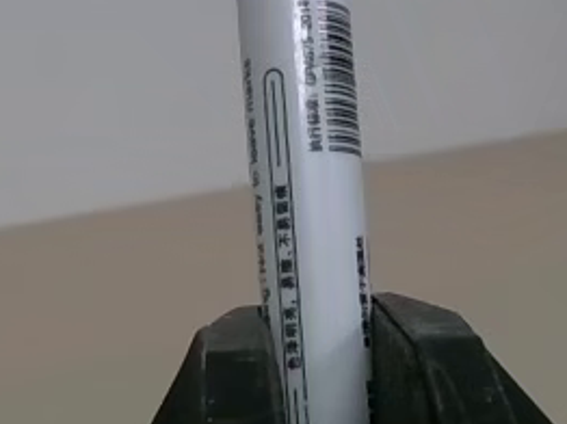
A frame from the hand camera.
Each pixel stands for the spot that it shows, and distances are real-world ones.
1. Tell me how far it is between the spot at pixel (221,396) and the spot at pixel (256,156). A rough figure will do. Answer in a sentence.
A straight line from the spot at pixel (221,396) to the spot at pixel (256,156) would be 3 cm long.
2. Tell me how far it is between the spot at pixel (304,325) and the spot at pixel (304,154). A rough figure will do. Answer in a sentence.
A straight line from the spot at pixel (304,325) to the spot at pixel (304,154) would be 2 cm long.
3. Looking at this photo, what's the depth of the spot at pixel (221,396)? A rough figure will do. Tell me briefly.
The depth of the spot at pixel (221,396) is 7 cm.
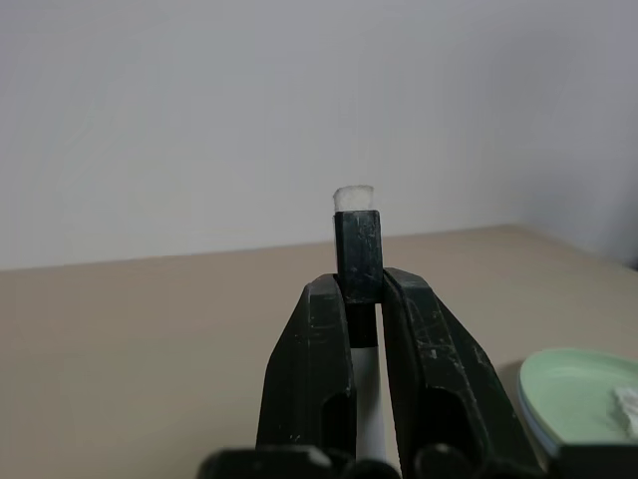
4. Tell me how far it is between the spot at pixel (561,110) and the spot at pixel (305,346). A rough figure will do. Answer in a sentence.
A straight line from the spot at pixel (561,110) to the spot at pixel (305,346) would be 91 cm long.
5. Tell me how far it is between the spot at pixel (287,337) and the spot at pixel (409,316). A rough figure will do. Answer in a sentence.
A straight line from the spot at pixel (287,337) to the spot at pixel (409,316) would be 2 cm long.
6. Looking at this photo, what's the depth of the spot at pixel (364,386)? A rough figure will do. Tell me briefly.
The depth of the spot at pixel (364,386) is 10 cm.
